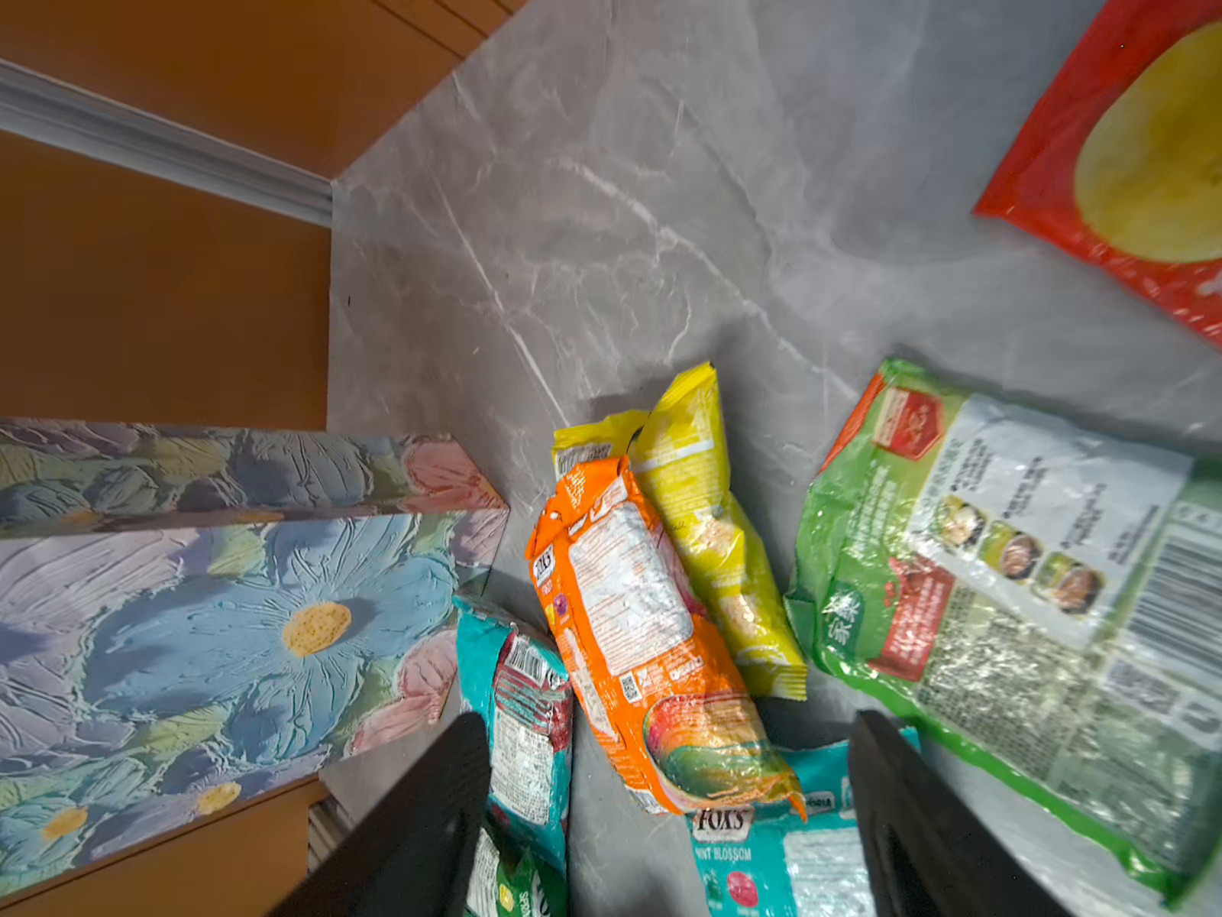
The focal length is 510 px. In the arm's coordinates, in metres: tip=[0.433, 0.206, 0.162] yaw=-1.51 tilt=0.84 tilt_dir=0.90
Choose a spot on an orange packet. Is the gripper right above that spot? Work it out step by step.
Orange packet: pixel (651, 666)
Going straight down, the gripper lands at: (902, 604)
Error right in the image ≈ -0.093 m
Error up in the image ≈ -0.030 m
Image right, in the arm's axes = (cos(yaw), sin(yaw)) = (cos(-1.51), sin(-1.51)) = (0.061, -0.998)
Image up, in the arm's axes = (-sin(yaw), cos(yaw)) = (0.998, 0.061)
Move = error right * image right + error up * image up = -0.093 * (0.061, -0.998) + (-0.030) * (0.998, 0.061) = (-0.036, 0.091) m
New position = tip + move = (0.433, 0.206) + (-0.036, 0.091) = (0.397, 0.297) m
Length of the move = sqrt((-0.036)^2 + 0.091^2) = 0.098 m
Lined up (within 0.02 m)? 0.098 >= 0.02, so no
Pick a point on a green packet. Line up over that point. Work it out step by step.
Green packet: pixel (1109, 609)
Going straight down, the gripper lands at: (902, 604)
Error right in the image ≈ 0.063 m
Error up in the image ≈ 0.009 m
Image right, in the arm's axes = (cos(yaw), sin(yaw)) = (cos(-1.51), sin(-1.51)) = (0.061, -0.998)
Image up, in the arm's axes = (-sin(yaw), cos(yaw)) = (0.998, 0.061)
Move = error right * image right + error up * image up = 0.063 * (0.061, -0.998) + 0.009 * (0.998, 0.061) = (0.013, -0.062) m
New position = tip + move = (0.433, 0.206) + (0.013, -0.062) = (0.446, 0.144) m
Length of the move = sqrt(0.013^2 + (-0.062)^2) = 0.063 m
Lined up before the move (within 0.02 m)? 0.063 >= 0.02, so no
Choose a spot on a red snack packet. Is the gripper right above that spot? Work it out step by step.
Red snack packet: pixel (1211, 160)
Going straight down, the gripper lands at: (902, 604)
Error right in the image ≈ 0.089 m
Error up in the image ≈ 0.130 m
Image right, in the arm's axes = (cos(yaw), sin(yaw)) = (cos(-1.51), sin(-1.51)) = (0.061, -0.998)
Image up, in the arm's axes = (-sin(yaw), cos(yaw)) = (0.998, 0.061)
Move = error right * image right + error up * image up = 0.089 * (0.061, -0.998) + 0.130 * (0.998, 0.061) = (0.135, -0.081) m
New position = tip + move = (0.433, 0.206) + (0.135, -0.081) = (0.568, 0.125) m
Length of the move = sqrt(0.135^2 + (-0.081)^2) = 0.157 m
Lined up (within 0.02 m)? 0.157 >= 0.02, so no
